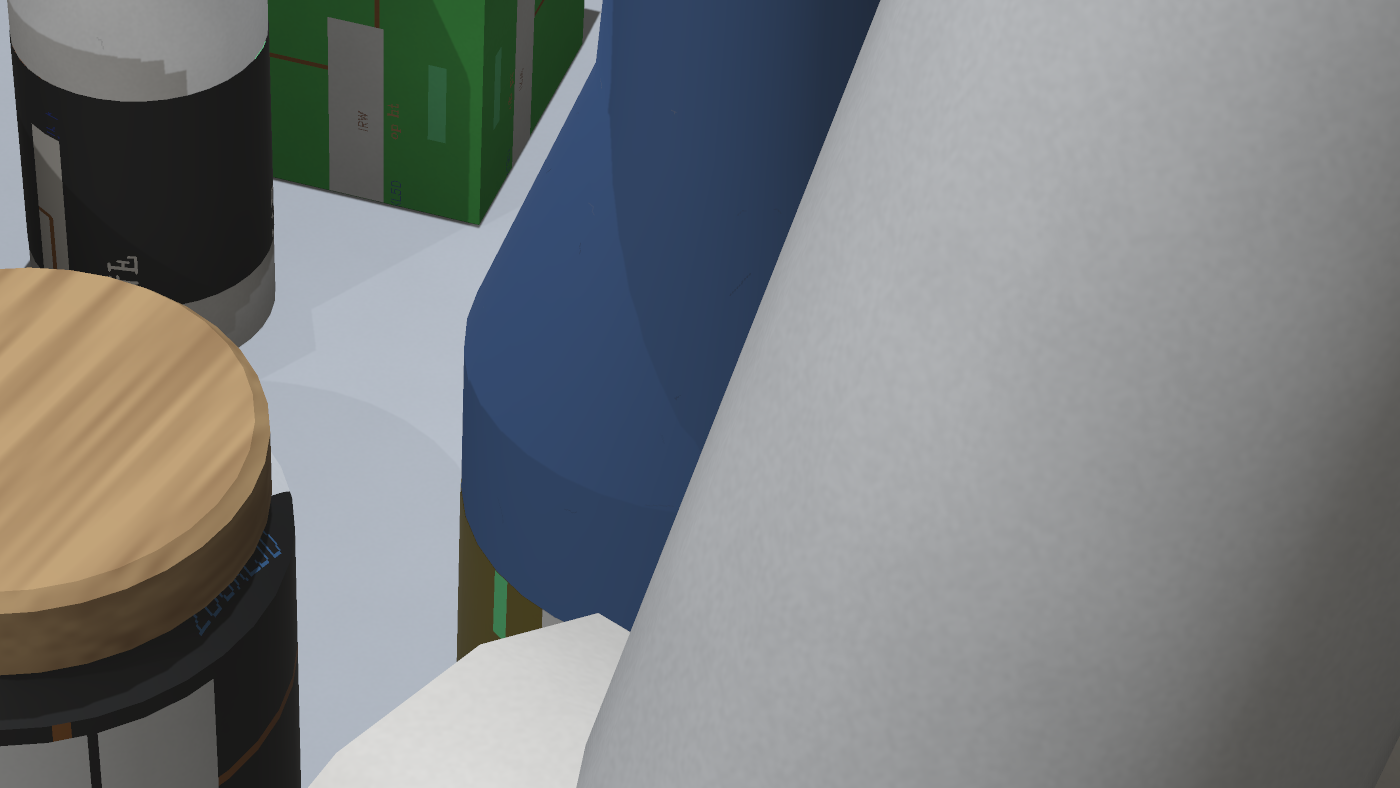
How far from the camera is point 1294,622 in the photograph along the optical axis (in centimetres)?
22.3

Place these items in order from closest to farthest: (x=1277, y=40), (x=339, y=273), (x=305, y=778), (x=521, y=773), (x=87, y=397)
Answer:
1. (x=1277, y=40)
2. (x=521, y=773)
3. (x=87, y=397)
4. (x=305, y=778)
5. (x=339, y=273)

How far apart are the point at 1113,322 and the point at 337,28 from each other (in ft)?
1.365

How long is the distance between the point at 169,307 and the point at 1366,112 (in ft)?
0.914

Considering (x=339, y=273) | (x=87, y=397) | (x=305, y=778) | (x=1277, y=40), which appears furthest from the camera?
(x=339, y=273)

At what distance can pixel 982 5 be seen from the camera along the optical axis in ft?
0.725

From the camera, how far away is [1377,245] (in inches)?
8.38

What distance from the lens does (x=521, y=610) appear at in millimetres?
400

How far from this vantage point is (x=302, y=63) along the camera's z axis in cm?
62.4

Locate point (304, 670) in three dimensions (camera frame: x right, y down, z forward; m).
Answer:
(-0.065, 0.046, 0.546)

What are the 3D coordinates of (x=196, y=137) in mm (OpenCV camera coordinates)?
(-86, -44, 569)

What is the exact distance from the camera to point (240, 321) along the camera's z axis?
0.603m

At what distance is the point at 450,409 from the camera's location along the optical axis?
0.597 m

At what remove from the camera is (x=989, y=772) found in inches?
8.89

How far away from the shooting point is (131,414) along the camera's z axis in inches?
17.52

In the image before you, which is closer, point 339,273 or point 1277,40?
point 1277,40

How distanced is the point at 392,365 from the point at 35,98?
8.2 cm

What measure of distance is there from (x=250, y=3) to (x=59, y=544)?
6.44 inches

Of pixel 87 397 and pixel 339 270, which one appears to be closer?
pixel 87 397

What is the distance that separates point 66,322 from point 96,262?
12.8 cm

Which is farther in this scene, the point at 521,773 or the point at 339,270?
the point at 339,270

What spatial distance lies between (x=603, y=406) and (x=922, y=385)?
0.507 feet

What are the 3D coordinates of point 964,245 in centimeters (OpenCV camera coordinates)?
(1.8, -1.0, 22.1)
